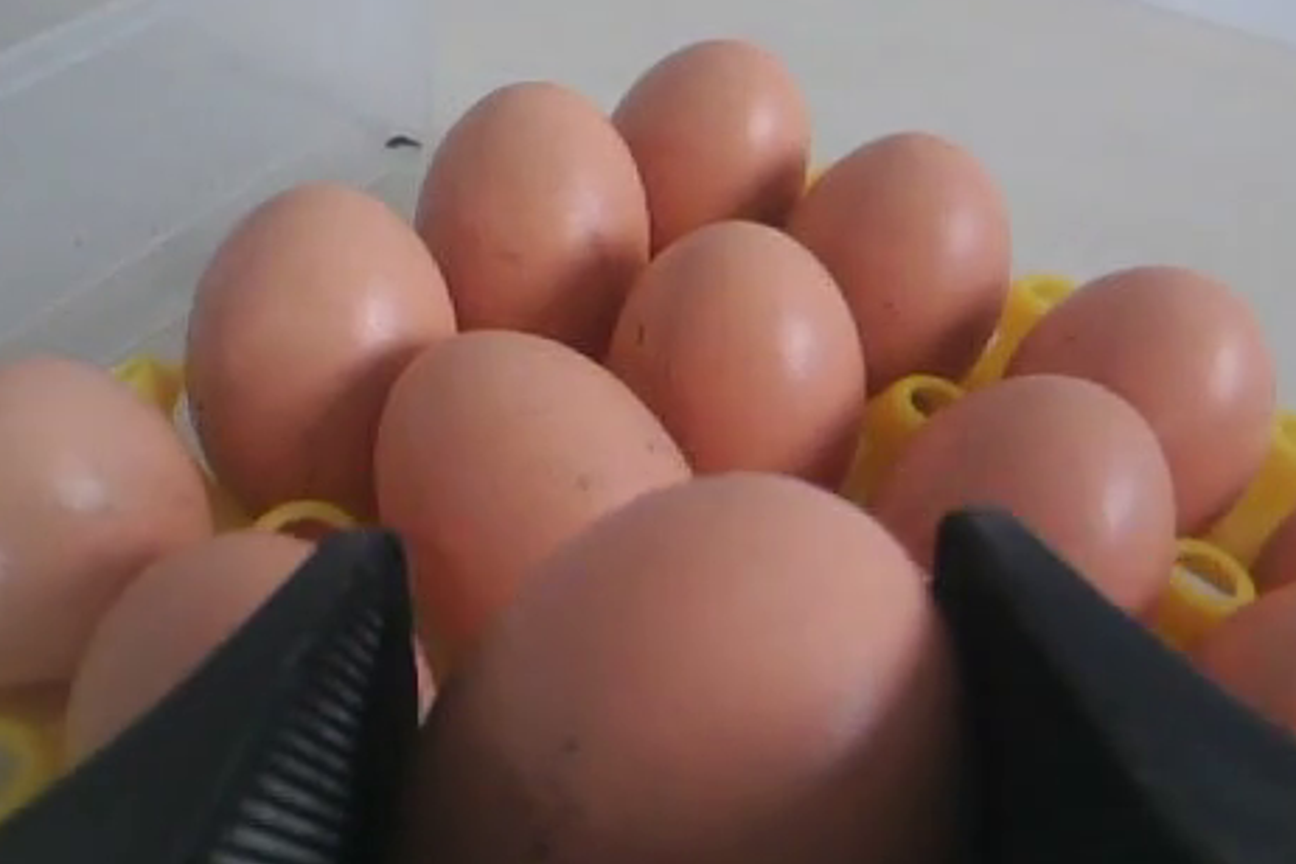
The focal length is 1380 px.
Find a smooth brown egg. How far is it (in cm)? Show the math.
Position in the image: (739, 340)
Edge pixels: (664, 254), (844, 469)
Size in the image = √((844 − 664)² + (469 − 254)²) = 280 px
Actual size ≈ 4.2 cm
Distance from the camera = focal length × actual size / size in the image = 1380 × 4.2 / 280 = 20.7 cm
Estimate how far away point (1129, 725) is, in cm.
8.2
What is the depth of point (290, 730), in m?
0.086
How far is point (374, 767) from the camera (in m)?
0.105
